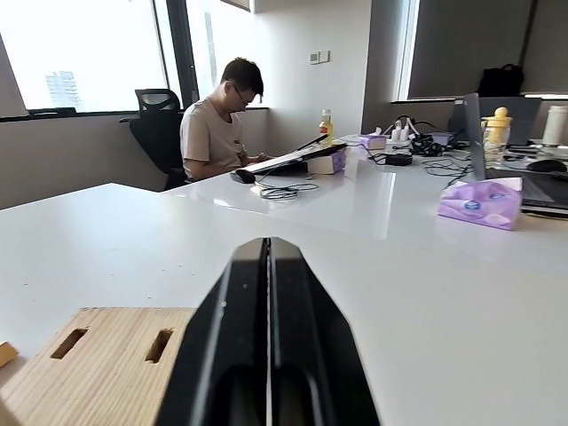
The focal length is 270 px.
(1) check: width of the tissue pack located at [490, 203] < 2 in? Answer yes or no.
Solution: No.
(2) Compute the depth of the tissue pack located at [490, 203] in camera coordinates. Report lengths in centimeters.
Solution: About 47.2 cm.
